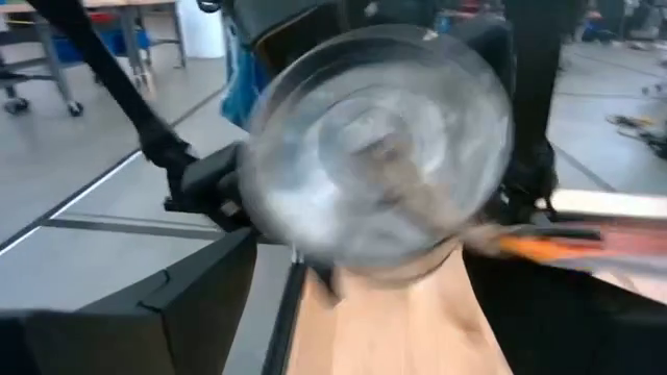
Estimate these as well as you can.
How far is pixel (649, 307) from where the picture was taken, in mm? approximately 60 millimeters
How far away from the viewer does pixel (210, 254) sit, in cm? approximately 8 centimeters
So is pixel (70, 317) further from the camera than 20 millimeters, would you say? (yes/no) yes
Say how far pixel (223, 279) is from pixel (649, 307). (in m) approximately 0.09 meters
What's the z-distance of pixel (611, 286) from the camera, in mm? approximately 67 millimeters
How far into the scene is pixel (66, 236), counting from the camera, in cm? approximately 174 centimeters
